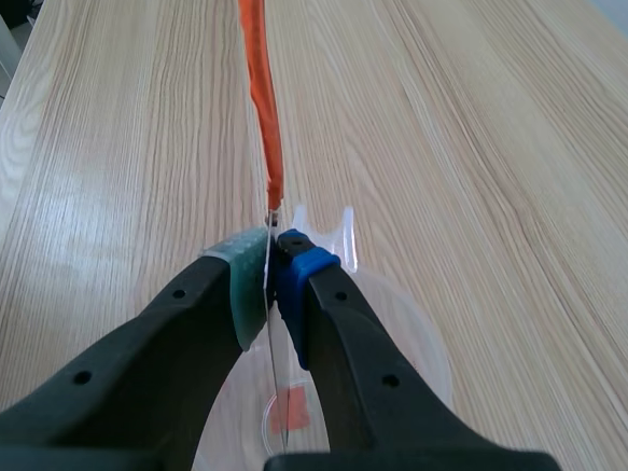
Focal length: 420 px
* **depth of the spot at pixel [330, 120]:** 35 centimetres.
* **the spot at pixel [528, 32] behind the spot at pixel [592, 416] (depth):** 21 centimetres.
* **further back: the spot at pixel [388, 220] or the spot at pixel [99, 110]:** The spot at pixel [99, 110].
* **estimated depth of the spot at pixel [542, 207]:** 30 centimetres.
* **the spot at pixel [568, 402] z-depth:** 23 centimetres.
